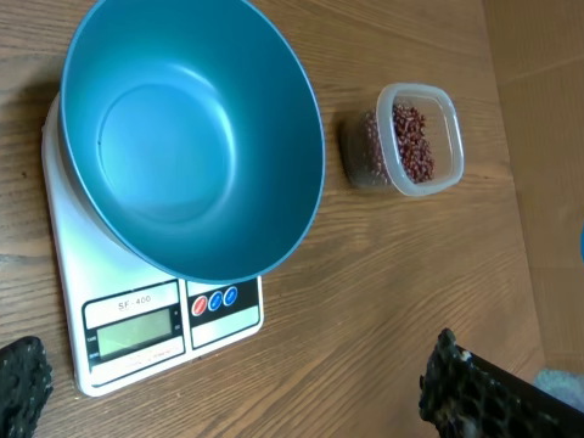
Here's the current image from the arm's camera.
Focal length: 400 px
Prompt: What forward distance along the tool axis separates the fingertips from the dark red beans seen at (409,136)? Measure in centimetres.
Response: 38.1 cm

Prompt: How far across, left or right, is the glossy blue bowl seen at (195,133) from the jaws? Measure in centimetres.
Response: 3.4 cm left

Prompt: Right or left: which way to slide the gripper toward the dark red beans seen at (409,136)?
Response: right

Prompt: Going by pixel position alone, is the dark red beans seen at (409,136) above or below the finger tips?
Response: above

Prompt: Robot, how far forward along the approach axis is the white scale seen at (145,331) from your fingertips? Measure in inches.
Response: 5.2 in

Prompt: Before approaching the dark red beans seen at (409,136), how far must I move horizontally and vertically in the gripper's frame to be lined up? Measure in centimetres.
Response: 19.1 cm right and 4.2 cm down

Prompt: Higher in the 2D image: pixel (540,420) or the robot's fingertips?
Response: the robot's fingertips

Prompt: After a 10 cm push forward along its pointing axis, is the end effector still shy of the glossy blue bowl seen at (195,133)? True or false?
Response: true

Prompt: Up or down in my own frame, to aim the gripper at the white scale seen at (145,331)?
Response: down

